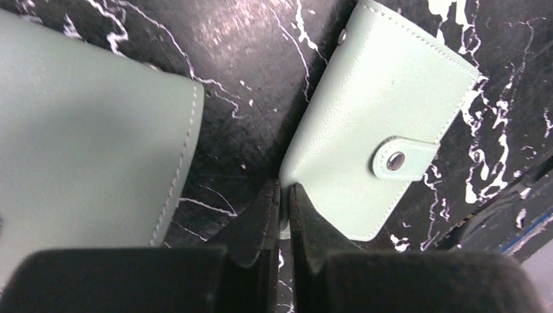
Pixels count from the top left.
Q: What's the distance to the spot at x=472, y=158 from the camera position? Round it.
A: 21 centimetres
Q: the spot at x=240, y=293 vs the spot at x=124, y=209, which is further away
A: The spot at x=124, y=209
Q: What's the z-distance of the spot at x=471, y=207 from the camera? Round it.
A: 25 centimetres
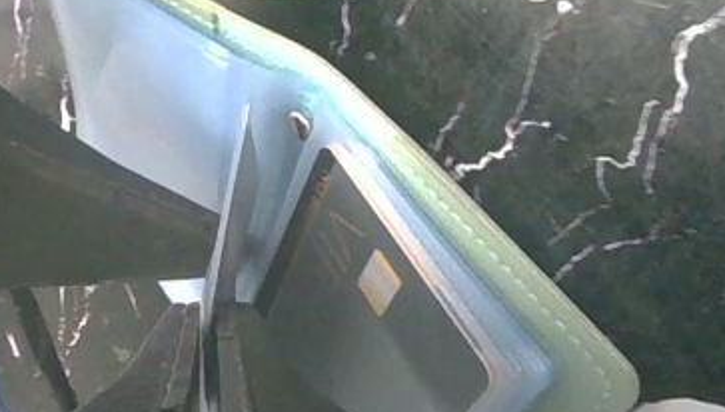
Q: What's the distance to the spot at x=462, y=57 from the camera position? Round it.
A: 16 centimetres
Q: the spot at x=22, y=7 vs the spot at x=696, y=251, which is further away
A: The spot at x=22, y=7
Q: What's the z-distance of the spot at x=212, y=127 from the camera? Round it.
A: 18 centimetres
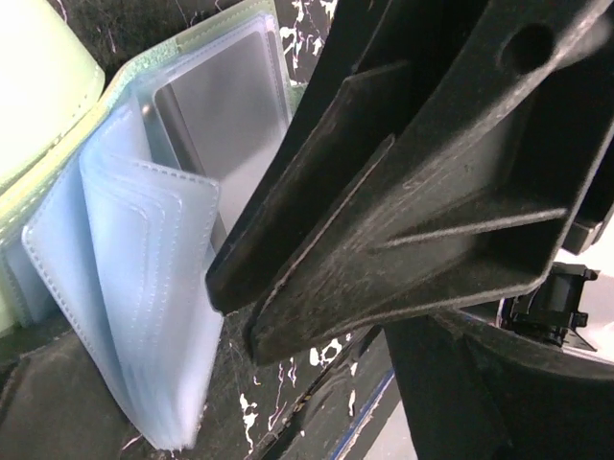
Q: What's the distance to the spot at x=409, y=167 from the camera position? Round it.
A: 8 centimetres
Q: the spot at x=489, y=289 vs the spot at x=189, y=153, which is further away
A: The spot at x=189, y=153
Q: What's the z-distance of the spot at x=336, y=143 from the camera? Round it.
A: 11 centimetres
